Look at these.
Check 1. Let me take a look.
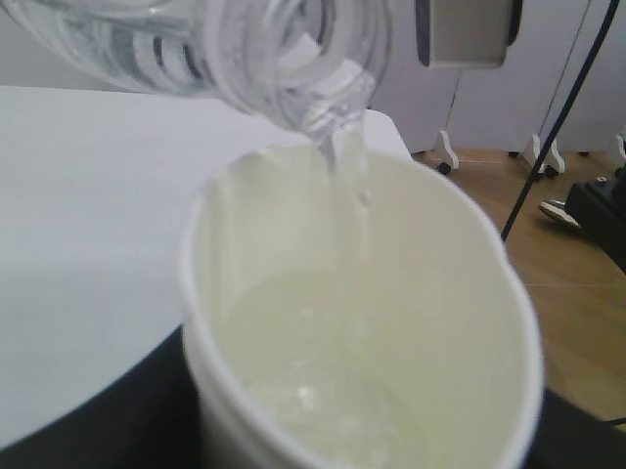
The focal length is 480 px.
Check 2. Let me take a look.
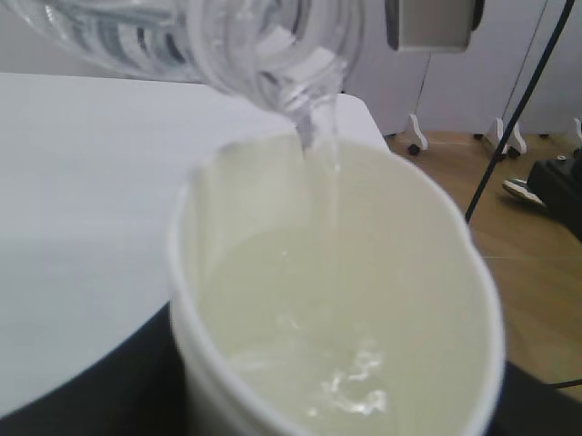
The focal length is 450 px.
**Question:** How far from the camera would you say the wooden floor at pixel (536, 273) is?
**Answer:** 1.49m.

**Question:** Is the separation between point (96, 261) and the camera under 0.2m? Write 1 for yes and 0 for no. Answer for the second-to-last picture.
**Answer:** 0

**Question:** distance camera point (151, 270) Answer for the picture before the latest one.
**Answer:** 0.29m.

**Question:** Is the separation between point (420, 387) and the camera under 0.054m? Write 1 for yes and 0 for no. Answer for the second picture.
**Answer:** 0

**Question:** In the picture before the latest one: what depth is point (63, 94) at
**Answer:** 0.51m.

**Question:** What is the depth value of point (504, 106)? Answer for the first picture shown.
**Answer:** 2.17m.

